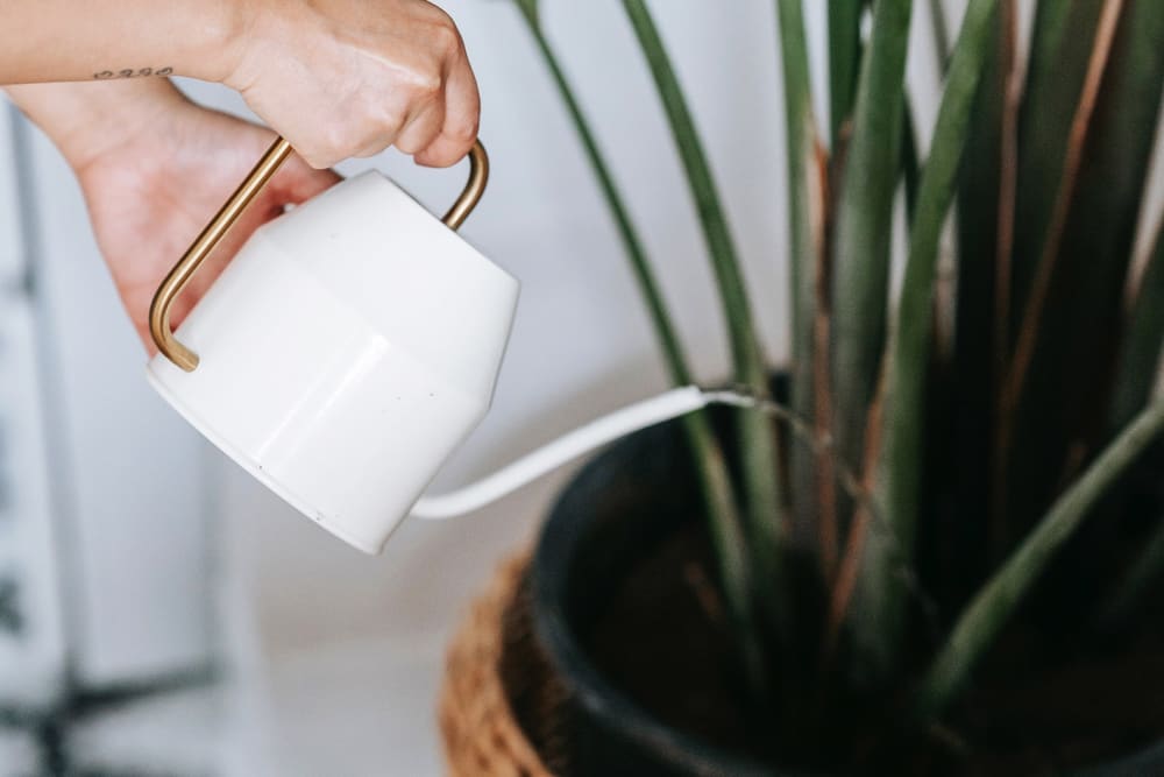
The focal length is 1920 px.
(1) How far does the gold handle grip at [233, 217] extend at its longest, in cm? Leave out the unit.
Solution: 15.3
(2) Estimate the actual length of the white watering can at [356, 353]. Report lengths in cm. Leave out the unit.
Solution: 25.0
(3) Estimate how far from the lens the white watering can at [356, 353] is. Report lengths in cm. Leave out the unit.
Solution: 79.4
